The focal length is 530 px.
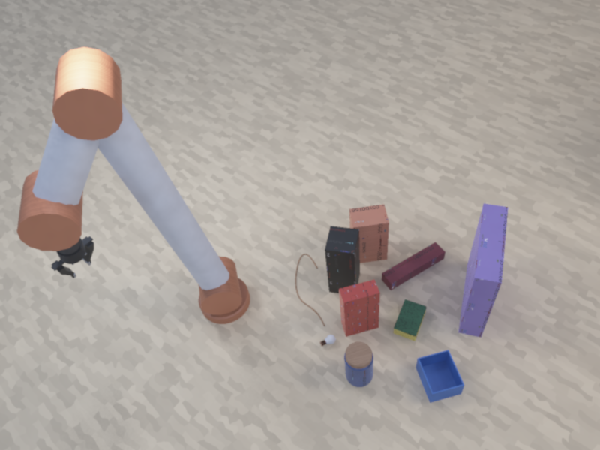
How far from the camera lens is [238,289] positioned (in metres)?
1.41

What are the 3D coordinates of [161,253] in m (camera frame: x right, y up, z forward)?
(-0.424, -0.089, 1.637)

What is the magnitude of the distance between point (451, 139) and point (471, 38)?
59.9cm

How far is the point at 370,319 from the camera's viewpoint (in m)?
1.37

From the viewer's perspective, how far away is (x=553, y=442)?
1200 mm

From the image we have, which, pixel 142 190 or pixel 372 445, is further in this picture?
pixel 372 445

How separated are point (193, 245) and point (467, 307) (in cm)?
66.5

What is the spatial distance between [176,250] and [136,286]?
0.41 meters

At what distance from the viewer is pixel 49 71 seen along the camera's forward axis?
2308 mm

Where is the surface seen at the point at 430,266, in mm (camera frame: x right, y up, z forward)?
(368, -118, 1511)

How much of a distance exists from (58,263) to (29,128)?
115.1 centimetres

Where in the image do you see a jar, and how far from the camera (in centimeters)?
[358, 364], 122.7 centimeters

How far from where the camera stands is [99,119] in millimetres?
889

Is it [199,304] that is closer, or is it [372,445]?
[372,445]

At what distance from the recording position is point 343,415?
128.2 cm

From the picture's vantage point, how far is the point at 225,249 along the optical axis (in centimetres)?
162.4

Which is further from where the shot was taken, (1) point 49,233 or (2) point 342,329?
(2) point 342,329

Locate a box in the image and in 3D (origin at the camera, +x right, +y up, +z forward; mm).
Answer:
[359,307], at (146, -203, 1305)

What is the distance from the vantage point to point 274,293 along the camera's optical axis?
151.1 centimetres
